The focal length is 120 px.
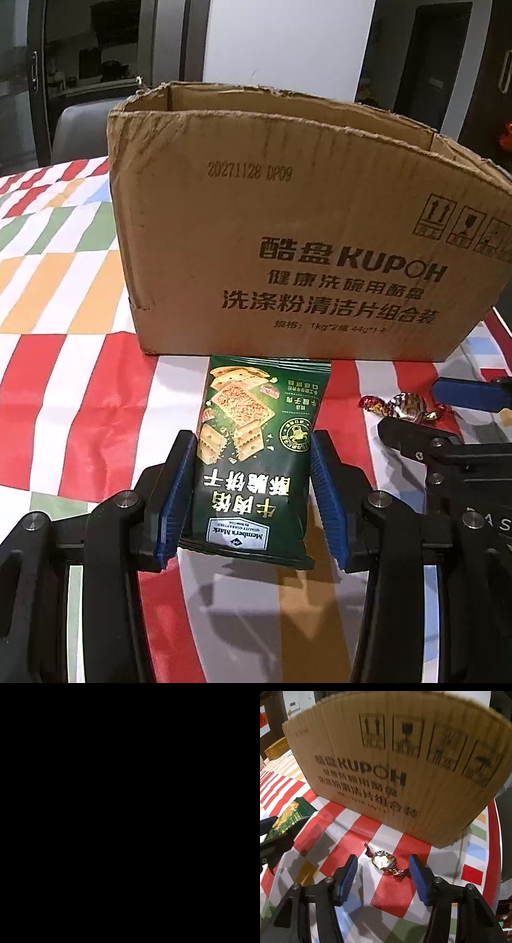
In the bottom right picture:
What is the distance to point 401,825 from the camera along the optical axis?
0.145 meters

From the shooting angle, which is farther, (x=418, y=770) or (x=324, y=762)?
(x=324, y=762)

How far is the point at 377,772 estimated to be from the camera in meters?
0.098

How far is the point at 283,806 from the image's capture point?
19.1 cm

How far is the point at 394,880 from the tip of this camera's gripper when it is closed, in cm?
3.1

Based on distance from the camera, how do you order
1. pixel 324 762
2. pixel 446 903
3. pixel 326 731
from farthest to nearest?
pixel 324 762, pixel 326 731, pixel 446 903

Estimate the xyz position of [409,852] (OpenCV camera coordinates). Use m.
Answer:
(0.030, 0.044, 0.144)

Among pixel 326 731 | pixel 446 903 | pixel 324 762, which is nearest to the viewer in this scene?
pixel 446 903

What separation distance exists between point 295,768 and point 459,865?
1.568 feet

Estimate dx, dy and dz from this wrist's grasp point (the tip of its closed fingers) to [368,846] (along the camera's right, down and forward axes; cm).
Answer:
(-2.0, -0.7, 2.1)

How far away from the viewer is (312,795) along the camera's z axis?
20.3cm

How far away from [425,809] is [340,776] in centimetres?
9.8

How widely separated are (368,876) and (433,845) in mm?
91

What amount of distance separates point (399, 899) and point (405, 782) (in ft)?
0.401

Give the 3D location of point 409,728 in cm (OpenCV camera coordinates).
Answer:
(1.4, -5.3, 5.5)

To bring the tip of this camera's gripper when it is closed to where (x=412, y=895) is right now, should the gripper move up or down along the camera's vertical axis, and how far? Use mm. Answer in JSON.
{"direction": "down", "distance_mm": 45}

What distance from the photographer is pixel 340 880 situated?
0.247ft

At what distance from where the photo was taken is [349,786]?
5.21 inches

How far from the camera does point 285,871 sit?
0.119m

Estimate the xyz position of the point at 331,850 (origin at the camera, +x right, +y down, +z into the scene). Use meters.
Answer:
(-0.073, 0.044, 0.143)

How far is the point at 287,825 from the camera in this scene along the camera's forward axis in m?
0.087

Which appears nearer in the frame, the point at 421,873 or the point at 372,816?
the point at 421,873

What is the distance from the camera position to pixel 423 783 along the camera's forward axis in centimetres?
8.6

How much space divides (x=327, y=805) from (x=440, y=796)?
17.4 centimetres

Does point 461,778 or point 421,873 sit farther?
point 421,873

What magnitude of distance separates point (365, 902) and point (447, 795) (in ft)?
0.447

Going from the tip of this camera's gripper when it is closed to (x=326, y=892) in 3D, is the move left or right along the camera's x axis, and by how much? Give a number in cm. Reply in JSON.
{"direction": "left", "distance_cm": 3.8}
